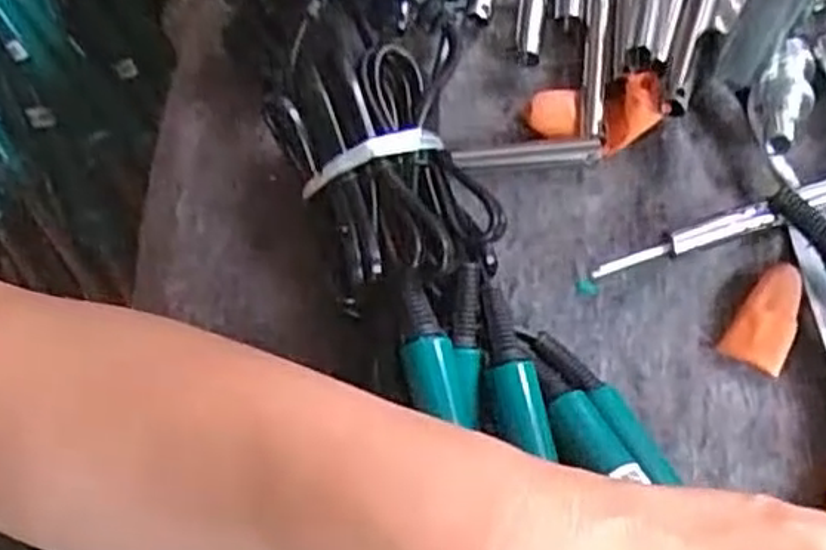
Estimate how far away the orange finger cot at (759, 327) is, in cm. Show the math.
Endpoints: (790, 263), (746, 365)
True span: about 4.1 cm
Span in the image = sqrt((790 - 746)^2 + (365 - 263)^2) = 111 px
Focal length: about 900 px
Distance = focal length * true span / span in the image = 900 * 4.1 / 111 = 33.2 cm
